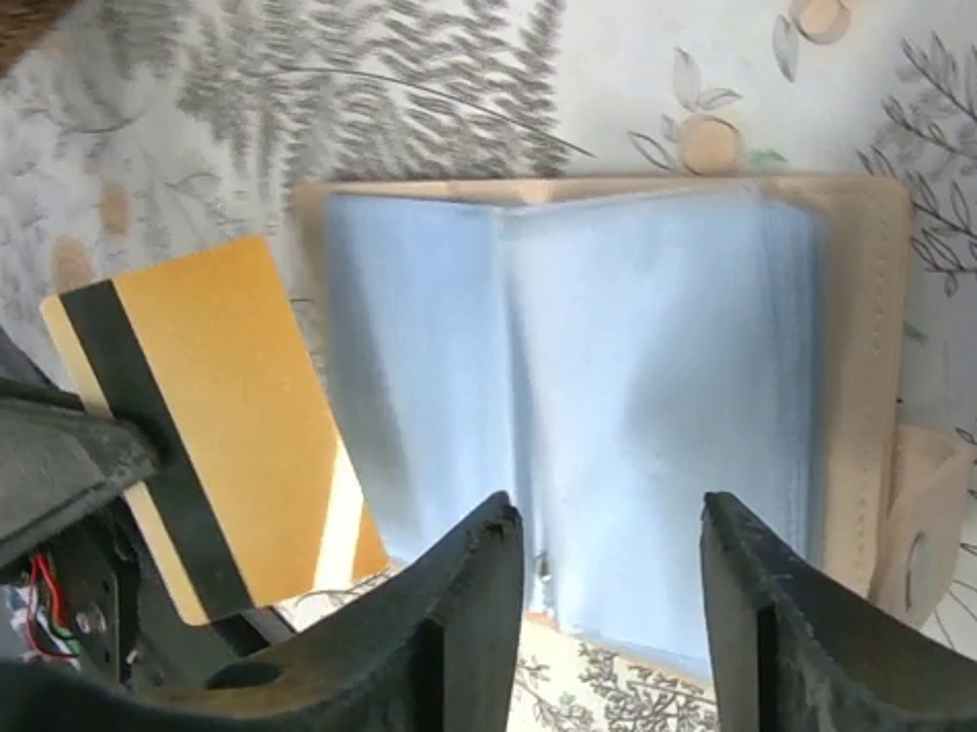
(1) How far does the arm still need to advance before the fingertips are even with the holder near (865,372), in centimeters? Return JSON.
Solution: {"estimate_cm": 1.8}
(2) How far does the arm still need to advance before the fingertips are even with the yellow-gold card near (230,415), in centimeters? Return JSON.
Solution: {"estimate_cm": 4.8}
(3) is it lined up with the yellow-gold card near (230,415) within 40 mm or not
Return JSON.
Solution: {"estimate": false}
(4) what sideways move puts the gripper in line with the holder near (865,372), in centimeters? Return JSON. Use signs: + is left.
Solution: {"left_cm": -4.3}
